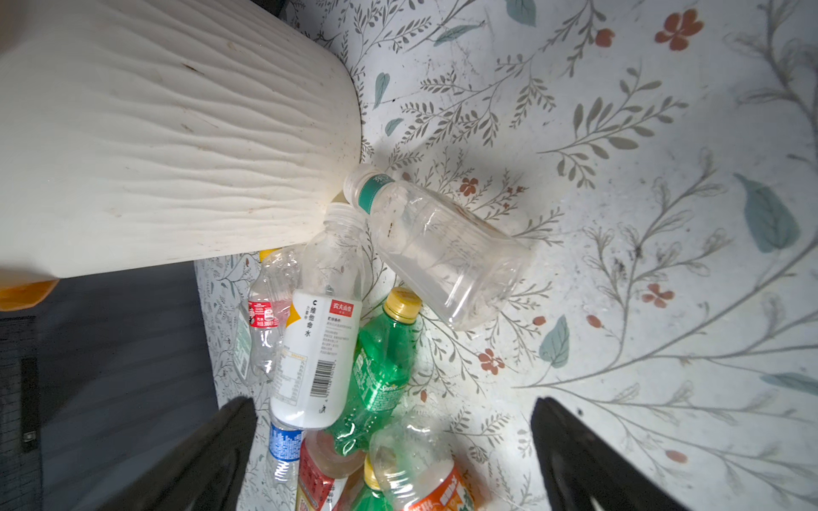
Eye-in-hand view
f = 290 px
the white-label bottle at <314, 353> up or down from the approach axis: Down.
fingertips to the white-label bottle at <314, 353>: 15.9 cm.
